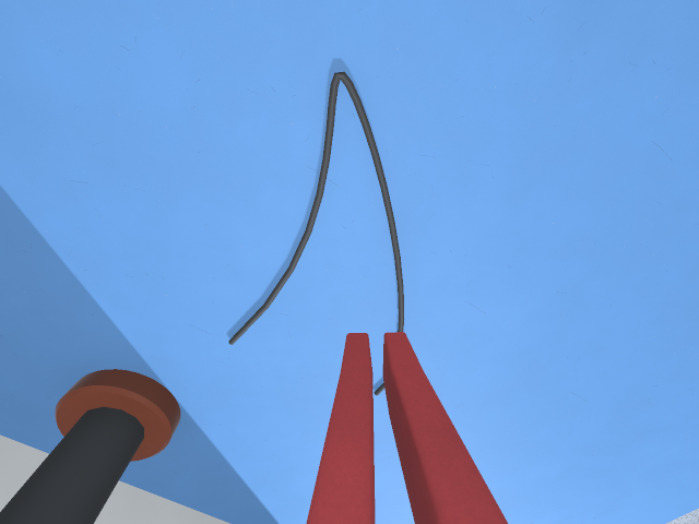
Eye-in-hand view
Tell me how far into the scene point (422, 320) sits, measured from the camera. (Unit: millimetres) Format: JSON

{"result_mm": 245}

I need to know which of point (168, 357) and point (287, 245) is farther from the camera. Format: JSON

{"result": "point (168, 357)"}

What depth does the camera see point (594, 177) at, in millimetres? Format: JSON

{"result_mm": 202}

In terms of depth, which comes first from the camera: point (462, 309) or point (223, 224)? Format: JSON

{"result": "point (223, 224)"}

